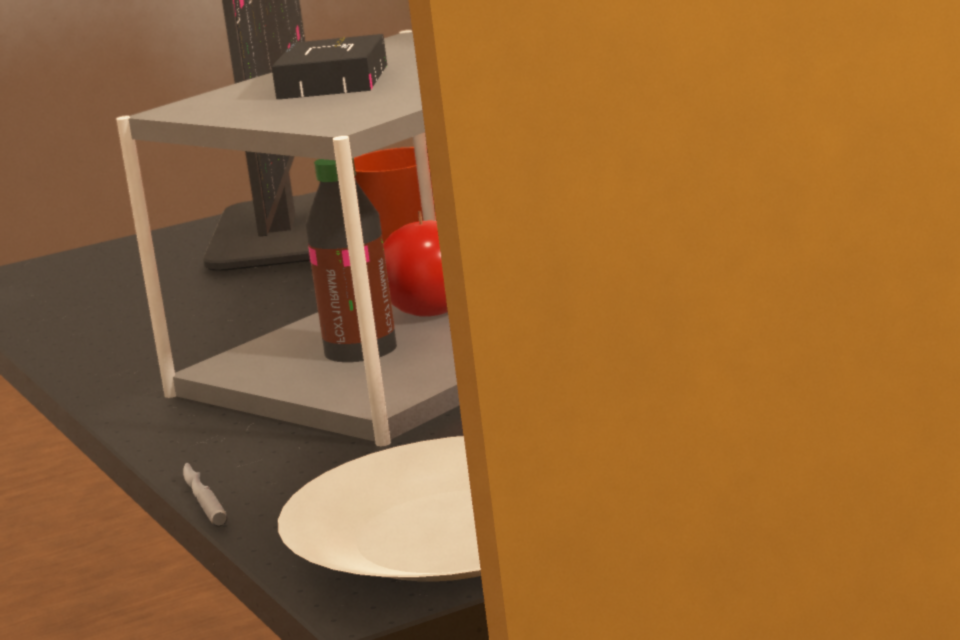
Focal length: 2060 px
Q1. Depth estimate for the bottle at pixel (339, 273), please. Give it in feet.
A1. Approximately 5.1 feet.

Q2. Now find how far the box at pixel (329, 66) is from the bottle at pixel (339, 273). Give it in feet.
A2. Approximately 0.5 feet.

Q3. What's the distance from my viewpoint to the box at pixel (329, 66)? Give it in feet.
A3. Approximately 5.0 feet.

